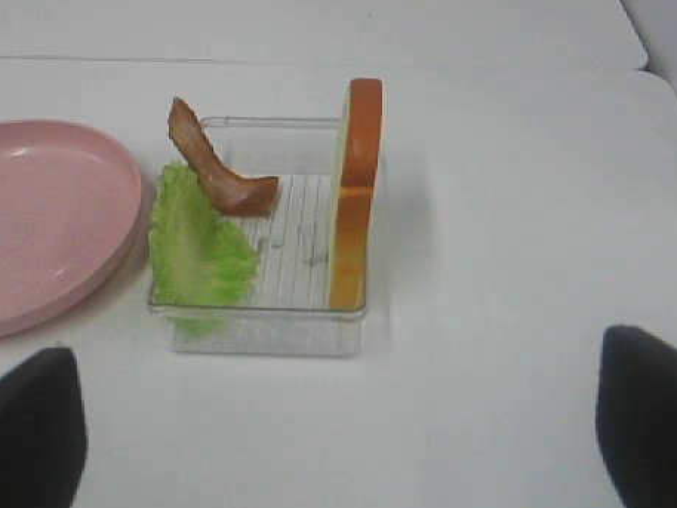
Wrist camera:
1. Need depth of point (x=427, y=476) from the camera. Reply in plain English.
I'd say 16.5 inches.
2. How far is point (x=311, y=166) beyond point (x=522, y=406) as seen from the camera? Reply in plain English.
That's about 5.5 inches.
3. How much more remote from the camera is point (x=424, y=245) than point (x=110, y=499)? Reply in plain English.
Roughly 4.8 inches.
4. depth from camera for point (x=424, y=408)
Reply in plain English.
Close to 17.5 inches.
